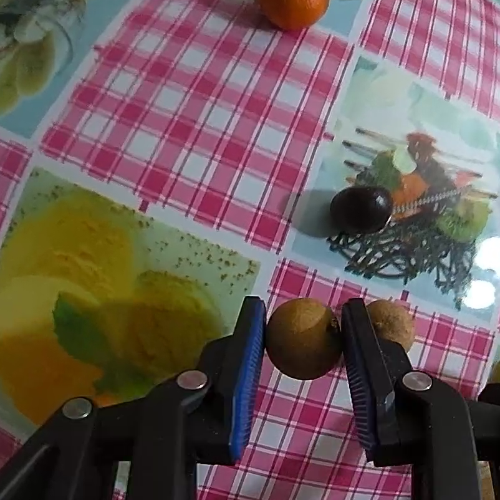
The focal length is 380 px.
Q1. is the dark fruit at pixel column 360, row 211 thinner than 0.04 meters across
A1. Yes.

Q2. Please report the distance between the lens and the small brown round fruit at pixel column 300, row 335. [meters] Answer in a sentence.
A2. From the viewpoint of this photo, the small brown round fruit at pixel column 300, row 335 is 0.109 meters away.

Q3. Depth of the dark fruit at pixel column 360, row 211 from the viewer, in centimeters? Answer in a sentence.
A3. Looking through the camera, the dark fruit at pixel column 360, row 211 is about 15.6 centimeters away.

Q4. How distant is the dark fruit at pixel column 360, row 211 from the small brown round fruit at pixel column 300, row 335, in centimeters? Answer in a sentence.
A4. Measured point to point, the small brown round fruit at pixel column 300, row 335 and the dark fruit at pixel column 360, row 211 are 6.4 centimeters apart.

